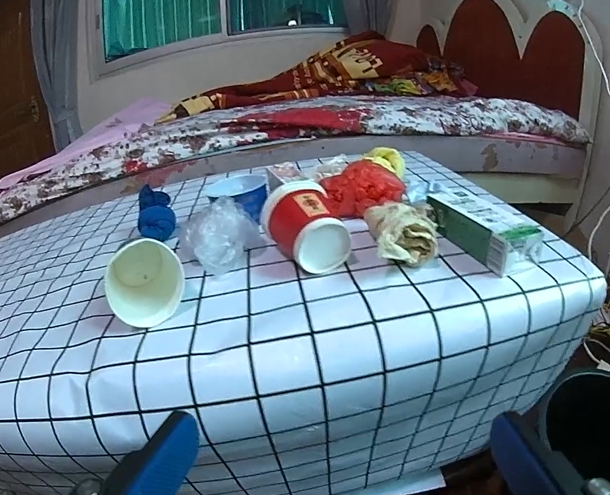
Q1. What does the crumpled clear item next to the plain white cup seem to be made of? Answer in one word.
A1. Plastic

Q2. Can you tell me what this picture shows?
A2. A table with a white and black checked cover holds cups, crumpled bags and a green and white box, with a bed covered in floral bedding behind it.

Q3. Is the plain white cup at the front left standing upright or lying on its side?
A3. It is lying on its side with its open end facing the camera.

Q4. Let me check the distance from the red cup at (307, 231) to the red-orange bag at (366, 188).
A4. about 138 mm

